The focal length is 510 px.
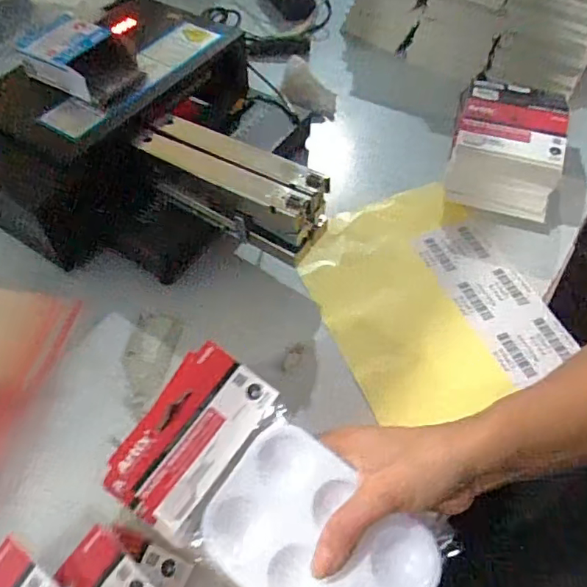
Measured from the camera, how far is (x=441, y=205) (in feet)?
1.814

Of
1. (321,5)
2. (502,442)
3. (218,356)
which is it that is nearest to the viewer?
(502,442)

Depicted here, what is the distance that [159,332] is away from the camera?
473mm

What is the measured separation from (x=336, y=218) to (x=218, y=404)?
10.97 inches

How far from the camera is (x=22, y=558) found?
0.344 m

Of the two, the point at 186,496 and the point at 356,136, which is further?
the point at 356,136

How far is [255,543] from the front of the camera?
0.307m

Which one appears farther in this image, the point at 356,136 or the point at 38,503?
the point at 356,136

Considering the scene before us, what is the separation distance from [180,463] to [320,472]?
86 millimetres

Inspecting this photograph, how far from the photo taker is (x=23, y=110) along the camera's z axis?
0.471 metres

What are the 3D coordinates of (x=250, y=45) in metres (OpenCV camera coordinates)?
(-0.061, -0.352, 0.699)

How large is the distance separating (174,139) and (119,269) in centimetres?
13.7

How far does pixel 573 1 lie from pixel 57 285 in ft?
2.070

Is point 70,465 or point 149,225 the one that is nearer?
point 70,465

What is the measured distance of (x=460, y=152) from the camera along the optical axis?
509mm

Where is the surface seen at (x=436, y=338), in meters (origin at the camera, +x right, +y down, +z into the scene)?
(0.127, 0.038, 0.471)

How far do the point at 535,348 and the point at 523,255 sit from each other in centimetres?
10.3

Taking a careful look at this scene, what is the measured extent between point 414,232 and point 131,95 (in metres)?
0.316

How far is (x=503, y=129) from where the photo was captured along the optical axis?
50.5 centimetres

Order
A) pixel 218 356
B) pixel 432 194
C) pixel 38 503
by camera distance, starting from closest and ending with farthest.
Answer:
1. pixel 218 356
2. pixel 38 503
3. pixel 432 194

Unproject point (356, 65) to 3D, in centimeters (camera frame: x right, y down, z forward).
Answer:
(9.1, -33.1, 72.1)

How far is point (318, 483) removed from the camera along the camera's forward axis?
0.315 meters

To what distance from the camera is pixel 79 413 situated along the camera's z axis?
0.430 meters
